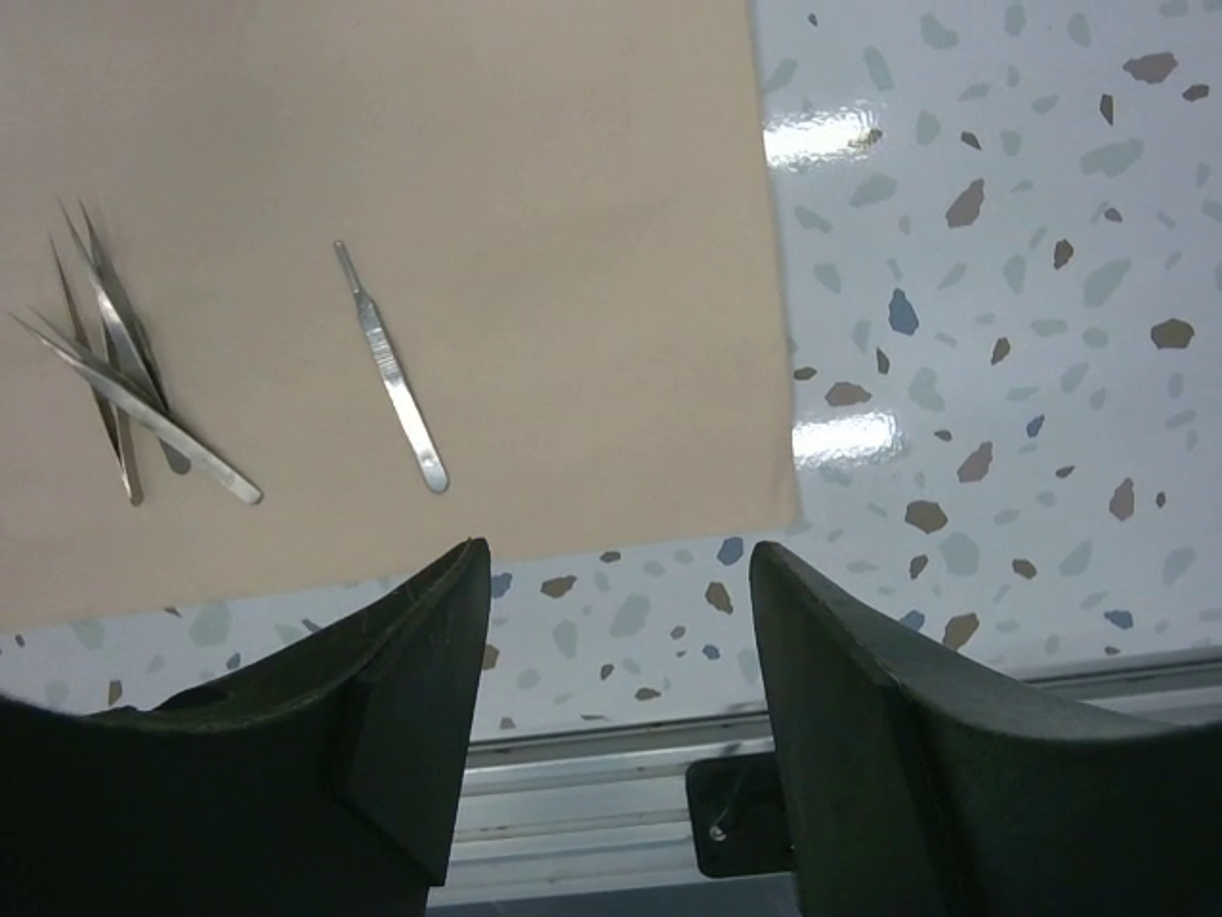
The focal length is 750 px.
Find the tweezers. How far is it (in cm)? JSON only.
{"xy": [121, 383], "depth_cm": 35.3}
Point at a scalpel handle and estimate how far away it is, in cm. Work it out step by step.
Location: (392, 373)
Endpoints: (336, 241), (442, 491)
Size in pixels = sqrt((442 - 336)^2 + (491 - 241)^2) = 272 px
Actual size ≈ 12.6 cm
Distance = focal length * actual size / size in pixels = 750 * 12.6 / 272 = 34.7 cm
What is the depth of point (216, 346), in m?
0.357
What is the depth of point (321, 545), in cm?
38.3
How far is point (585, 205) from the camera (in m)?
0.335
